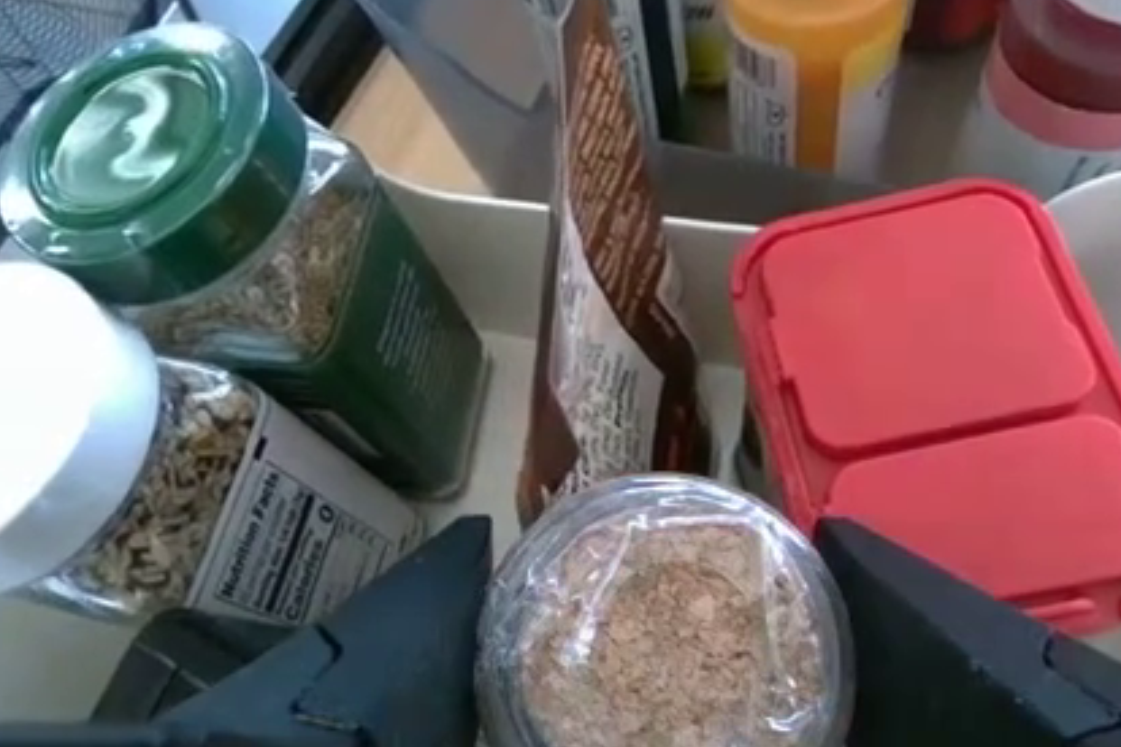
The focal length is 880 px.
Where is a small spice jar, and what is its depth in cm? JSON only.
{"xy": [664, 661], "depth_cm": 8.4}
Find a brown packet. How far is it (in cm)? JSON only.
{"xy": [618, 410], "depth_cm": 15.6}
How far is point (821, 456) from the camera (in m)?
0.11
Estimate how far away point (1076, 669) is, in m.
0.07
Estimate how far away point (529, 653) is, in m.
0.09
